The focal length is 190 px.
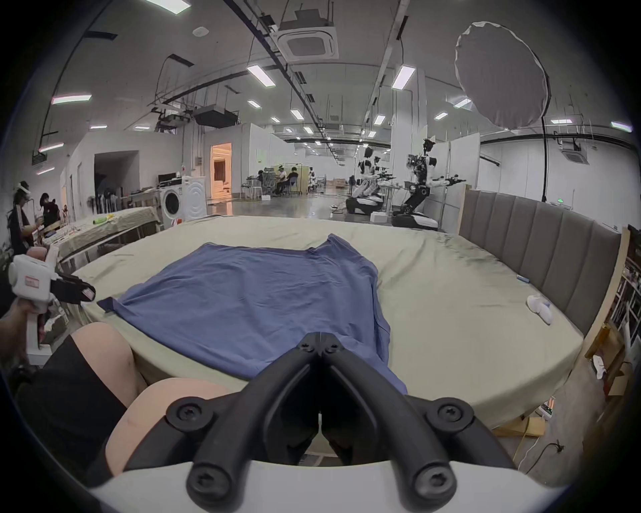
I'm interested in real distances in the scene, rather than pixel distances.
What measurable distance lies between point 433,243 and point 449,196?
2.859m

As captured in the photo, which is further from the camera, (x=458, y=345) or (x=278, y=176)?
(x=278, y=176)

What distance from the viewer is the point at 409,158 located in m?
5.254

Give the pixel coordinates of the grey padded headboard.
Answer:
(541, 242)

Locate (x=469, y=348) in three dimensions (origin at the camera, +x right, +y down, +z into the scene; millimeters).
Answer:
(290, 177, 266)

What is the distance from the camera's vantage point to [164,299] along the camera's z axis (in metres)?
0.342

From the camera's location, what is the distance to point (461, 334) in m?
0.305

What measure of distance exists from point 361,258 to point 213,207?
586.1cm

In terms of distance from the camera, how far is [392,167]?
18.609ft

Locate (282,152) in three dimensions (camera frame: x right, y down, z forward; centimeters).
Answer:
(-174.0, -474.6, 773.5)

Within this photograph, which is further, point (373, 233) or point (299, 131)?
point (299, 131)

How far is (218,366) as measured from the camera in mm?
224

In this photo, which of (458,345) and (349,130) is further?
(349,130)

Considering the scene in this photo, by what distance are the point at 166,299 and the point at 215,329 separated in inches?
7.17

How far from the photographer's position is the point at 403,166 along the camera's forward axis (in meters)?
5.495

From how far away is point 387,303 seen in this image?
41.4 centimetres

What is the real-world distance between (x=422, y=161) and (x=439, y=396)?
290.4 centimetres

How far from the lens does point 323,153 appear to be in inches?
304.56
